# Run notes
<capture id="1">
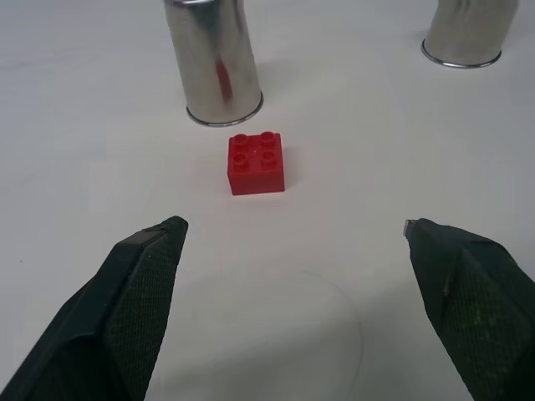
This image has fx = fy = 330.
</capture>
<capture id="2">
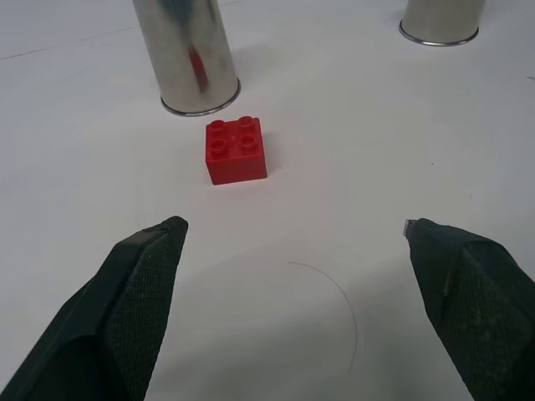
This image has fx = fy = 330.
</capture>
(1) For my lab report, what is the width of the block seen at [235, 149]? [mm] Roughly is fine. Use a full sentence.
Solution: A gripper closing on the block seen at [235, 149] needs an opening of about 30mm.
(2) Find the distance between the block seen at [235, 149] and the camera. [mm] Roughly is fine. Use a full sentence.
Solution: The block seen at [235, 149] has a depth from the camera of 174mm.
